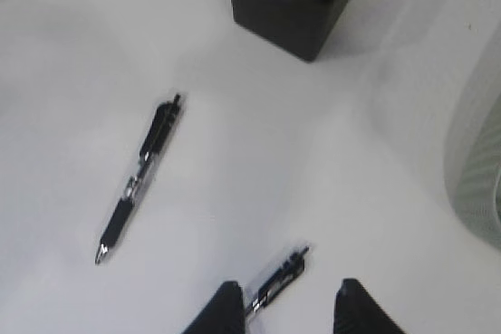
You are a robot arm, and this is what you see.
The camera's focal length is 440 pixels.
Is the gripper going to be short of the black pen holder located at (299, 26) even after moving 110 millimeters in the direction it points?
yes
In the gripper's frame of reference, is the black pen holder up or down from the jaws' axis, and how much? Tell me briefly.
About 55 millimeters up.
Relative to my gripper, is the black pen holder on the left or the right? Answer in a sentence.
That's right.
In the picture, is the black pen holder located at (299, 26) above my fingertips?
Yes.
